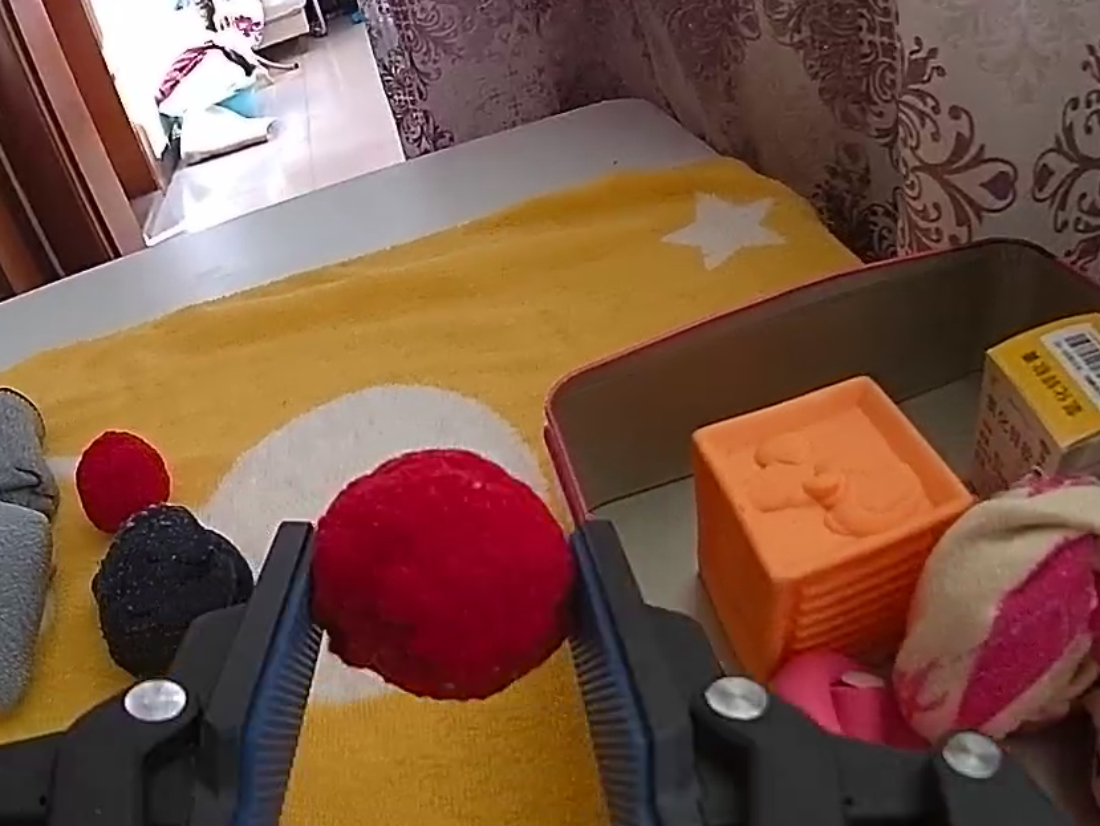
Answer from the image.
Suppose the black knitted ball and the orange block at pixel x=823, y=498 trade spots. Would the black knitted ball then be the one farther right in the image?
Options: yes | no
yes

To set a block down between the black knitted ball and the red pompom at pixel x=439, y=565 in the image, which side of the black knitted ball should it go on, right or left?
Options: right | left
right

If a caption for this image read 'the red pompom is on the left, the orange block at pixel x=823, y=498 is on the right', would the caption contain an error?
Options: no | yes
no

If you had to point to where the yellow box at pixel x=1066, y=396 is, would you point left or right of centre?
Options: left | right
right

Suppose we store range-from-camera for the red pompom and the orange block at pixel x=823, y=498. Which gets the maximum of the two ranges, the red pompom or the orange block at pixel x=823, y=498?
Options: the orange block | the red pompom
the orange block

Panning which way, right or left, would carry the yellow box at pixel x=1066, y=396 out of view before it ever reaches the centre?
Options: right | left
left

